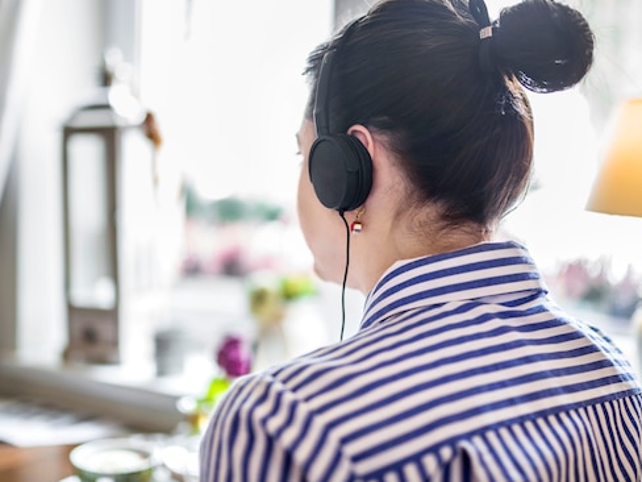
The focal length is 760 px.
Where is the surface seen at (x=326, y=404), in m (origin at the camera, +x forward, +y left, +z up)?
(0.58, 0.00, -0.13)

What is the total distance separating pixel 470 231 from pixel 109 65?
1.30 m

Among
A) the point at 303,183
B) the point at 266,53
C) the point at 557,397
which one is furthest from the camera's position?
the point at 266,53

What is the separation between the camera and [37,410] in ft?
5.95

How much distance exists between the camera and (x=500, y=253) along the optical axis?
727mm

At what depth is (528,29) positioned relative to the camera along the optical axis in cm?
71

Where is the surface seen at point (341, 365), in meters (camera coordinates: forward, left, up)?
(0.61, -0.02, -0.10)

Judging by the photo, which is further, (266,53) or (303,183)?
(266,53)

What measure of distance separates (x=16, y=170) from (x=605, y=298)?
4.86 ft

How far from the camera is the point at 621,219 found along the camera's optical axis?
4.59 feet

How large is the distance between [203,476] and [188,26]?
137cm

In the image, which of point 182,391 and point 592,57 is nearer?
point 592,57

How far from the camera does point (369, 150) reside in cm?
74

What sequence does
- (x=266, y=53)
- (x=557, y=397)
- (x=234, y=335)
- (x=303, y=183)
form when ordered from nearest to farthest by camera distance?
(x=557, y=397), (x=303, y=183), (x=234, y=335), (x=266, y=53)

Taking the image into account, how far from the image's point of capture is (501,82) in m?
0.73

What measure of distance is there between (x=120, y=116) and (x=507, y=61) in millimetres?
1259

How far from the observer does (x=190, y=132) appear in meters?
1.88

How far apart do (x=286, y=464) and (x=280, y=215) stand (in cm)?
153

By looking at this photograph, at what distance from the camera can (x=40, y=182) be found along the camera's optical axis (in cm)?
200

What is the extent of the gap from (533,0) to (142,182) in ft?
4.36

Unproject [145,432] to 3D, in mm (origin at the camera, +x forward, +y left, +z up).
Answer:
(1757, 408, -445)

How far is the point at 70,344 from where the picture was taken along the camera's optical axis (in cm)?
190

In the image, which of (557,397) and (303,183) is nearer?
(557,397)
